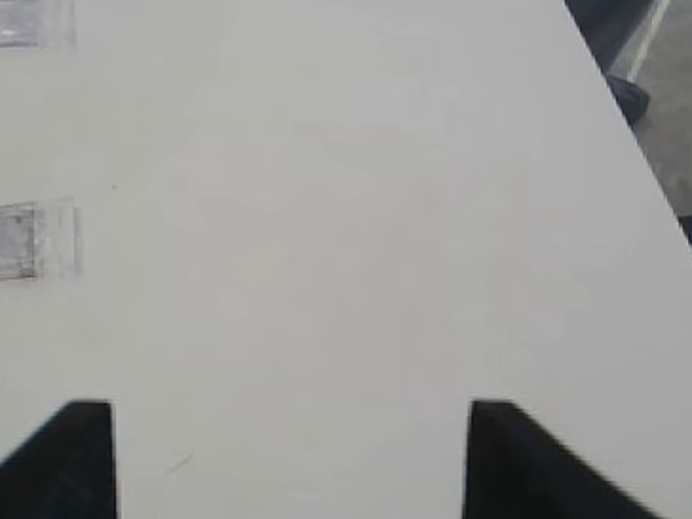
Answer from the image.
Please tell me the depth of the white tabletop at (308, 183) as seen from the camera.
Answer: 37 cm
Distance between the white tabletop at (308, 183) and the spot at pixel (630, 75) please
Answer: 135 cm
The spot at pixel (52, 181) is how far from the camera?
Answer: 35 cm
Depth ordering question: the spot at pixel (518, 443) in front of the spot at pixel (630, 75) relative to the camera? Write 1 for yes and 0 for no.
Answer: 1
Tell me: the spot at pixel (628, 63) or the spot at pixel (402, 23), which is nearer the camera?
Answer: The spot at pixel (402, 23)
